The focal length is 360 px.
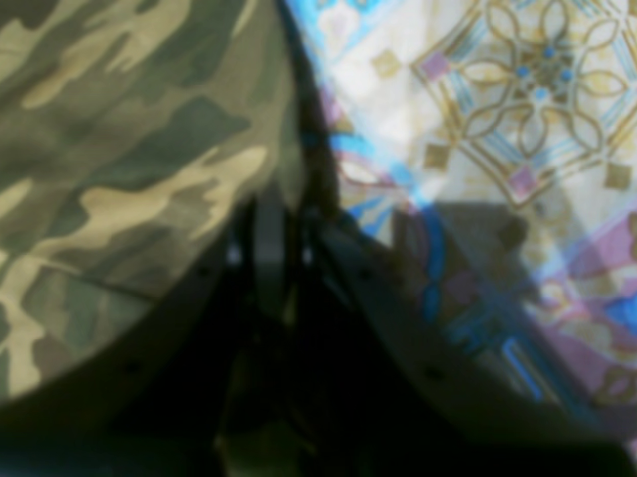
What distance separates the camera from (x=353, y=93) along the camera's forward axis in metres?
0.113

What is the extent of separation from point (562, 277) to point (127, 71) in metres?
0.145

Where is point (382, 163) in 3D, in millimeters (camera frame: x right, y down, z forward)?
(19, -23, 115)

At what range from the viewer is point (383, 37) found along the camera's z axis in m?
0.112

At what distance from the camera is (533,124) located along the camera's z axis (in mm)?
114

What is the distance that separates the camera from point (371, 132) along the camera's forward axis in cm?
11.4

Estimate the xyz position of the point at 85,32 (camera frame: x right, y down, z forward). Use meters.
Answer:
(-0.068, -0.061, 0.100)

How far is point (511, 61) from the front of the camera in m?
0.112

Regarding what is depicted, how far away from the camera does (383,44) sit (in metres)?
0.112

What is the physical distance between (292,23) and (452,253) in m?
0.087

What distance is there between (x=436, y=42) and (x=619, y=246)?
0.082 meters

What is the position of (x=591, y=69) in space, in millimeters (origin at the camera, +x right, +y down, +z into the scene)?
(78, -49, 112)

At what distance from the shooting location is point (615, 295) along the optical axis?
12.0 centimetres

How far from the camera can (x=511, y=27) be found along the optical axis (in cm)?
11.1

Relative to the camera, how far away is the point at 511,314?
0.120 metres

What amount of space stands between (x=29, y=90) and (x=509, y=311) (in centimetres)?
16.1

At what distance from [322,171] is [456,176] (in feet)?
0.136

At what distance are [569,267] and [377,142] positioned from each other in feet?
0.229
